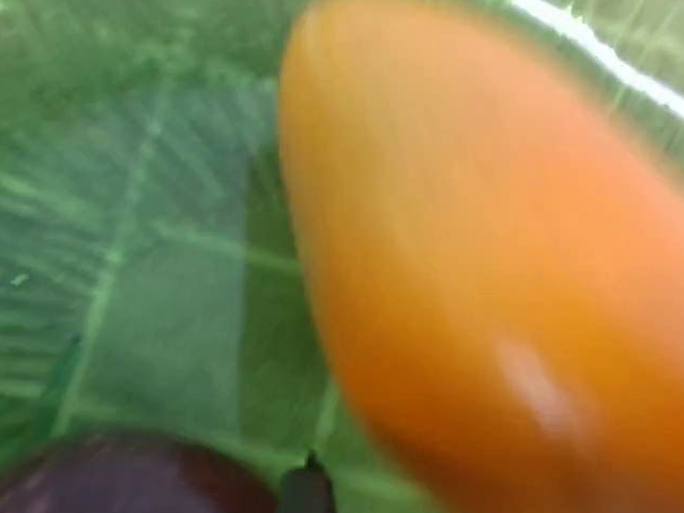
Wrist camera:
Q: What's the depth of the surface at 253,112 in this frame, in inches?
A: 8.0 in.
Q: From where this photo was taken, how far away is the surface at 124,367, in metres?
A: 0.183 m.
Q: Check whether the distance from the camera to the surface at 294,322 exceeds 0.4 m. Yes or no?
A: No.
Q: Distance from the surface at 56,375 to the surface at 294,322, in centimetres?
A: 4.8 cm.
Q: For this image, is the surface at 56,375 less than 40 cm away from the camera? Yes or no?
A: Yes.
